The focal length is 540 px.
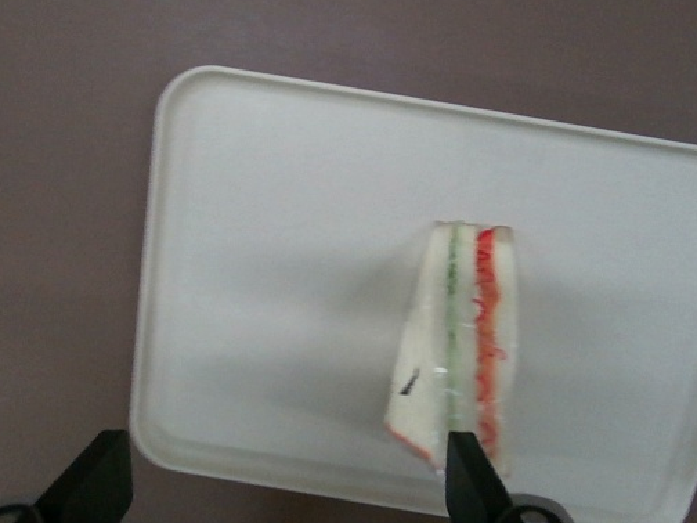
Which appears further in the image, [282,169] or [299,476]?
[299,476]

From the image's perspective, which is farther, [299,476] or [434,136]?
[299,476]

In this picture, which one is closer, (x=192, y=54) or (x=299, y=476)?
(x=192, y=54)

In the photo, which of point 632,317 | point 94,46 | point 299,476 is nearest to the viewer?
point 94,46

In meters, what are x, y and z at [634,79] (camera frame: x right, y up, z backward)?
(0.167, 0.106, -0.318)

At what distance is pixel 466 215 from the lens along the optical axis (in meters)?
0.333

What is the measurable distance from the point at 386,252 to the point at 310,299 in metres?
0.057

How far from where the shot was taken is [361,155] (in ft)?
1.074

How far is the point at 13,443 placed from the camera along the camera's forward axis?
36.8 cm

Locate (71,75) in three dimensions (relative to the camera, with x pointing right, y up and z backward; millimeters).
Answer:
(-169, 114, -321)

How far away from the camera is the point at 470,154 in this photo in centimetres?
32.6

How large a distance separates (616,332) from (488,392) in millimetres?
90

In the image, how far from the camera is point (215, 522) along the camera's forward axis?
0.378 metres

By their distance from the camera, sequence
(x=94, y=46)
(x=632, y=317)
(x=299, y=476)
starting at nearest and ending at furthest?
(x=94, y=46)
(x=632, y=317)
(x=299, y=476)

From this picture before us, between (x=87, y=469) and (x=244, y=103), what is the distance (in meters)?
0.247

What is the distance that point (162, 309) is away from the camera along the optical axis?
34.7 centimetres

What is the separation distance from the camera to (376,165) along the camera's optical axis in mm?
328

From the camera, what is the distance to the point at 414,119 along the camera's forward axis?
1.059 feet

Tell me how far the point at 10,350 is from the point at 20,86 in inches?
6.84

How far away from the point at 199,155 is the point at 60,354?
16.7 centimetres

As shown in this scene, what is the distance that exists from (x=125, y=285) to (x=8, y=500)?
188 mm

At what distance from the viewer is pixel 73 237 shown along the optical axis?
1.116ft

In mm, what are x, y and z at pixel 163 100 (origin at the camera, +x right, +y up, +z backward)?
(-110, 96, -316)
